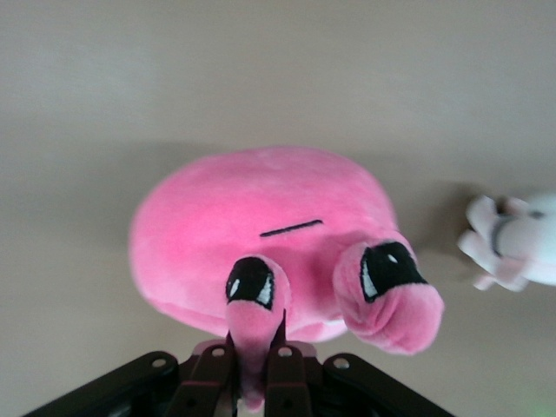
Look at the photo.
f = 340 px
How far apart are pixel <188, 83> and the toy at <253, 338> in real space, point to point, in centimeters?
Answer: 38.5 cm
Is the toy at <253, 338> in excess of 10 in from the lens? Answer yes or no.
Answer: no
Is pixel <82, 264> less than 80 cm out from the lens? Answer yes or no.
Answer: yes
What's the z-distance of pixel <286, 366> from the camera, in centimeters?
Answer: 10.9 cm
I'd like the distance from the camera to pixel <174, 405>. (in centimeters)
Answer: 8.6 cm
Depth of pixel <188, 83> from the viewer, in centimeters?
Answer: 42.8 cm
